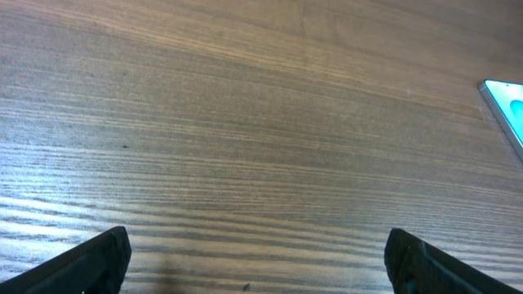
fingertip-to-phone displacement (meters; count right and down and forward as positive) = (0.254, -0.002, 0.205)
